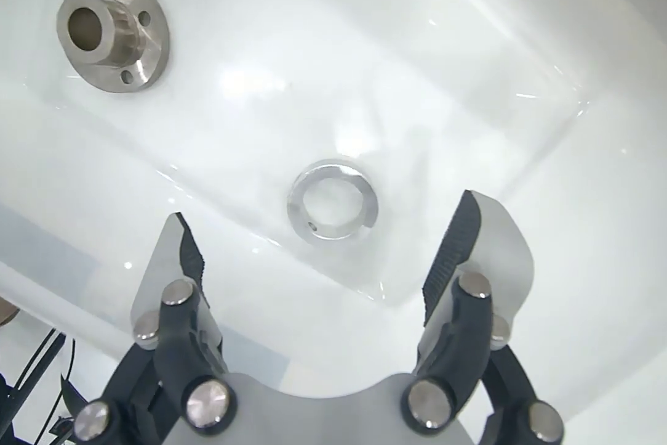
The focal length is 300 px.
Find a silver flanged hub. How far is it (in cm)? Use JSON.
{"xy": [113, 35], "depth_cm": 13.2}
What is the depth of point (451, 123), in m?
0.162
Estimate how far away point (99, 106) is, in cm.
16.8
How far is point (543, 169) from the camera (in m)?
0.167
